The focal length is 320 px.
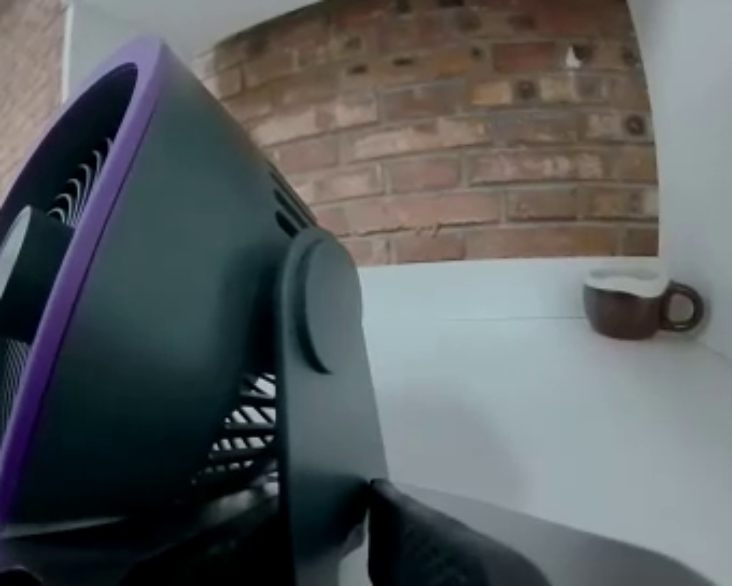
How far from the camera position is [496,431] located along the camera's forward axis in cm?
20.9

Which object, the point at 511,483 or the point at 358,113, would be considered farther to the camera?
the point at 358,113

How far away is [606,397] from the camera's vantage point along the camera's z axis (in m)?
0.225

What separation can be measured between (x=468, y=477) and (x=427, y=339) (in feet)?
0.747

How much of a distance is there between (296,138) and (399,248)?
0.892 ft

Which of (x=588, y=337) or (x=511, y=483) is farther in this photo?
(x=588, y=337)

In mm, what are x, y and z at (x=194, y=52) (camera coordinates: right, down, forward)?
(-313, -465, 496)

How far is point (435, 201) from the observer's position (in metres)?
0.520

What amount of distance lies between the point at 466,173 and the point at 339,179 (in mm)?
211

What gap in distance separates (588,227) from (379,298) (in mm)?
355

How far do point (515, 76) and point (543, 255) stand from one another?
11.31 inches

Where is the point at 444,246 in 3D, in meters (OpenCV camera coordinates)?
(0.130, -0.077, 0.530)

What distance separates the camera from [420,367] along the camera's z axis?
1.065ft

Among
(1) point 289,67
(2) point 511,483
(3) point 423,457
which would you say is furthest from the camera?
(1) point 289,67

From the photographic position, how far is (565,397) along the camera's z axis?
236 millimetres

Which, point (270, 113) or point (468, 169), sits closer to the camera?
point (468, 169)

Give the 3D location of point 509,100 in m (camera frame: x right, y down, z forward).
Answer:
(0.227, -0.304, 0.460)

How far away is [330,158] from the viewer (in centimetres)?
54.6

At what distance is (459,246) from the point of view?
20.64 inches

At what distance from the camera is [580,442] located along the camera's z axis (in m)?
0.182

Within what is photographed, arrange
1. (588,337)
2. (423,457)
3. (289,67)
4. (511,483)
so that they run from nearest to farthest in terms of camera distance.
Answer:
(511,483), (423,457), (588,337), (289,67)

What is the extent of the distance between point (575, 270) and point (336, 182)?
0.398m

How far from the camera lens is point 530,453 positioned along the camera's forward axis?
18.2 centimetres
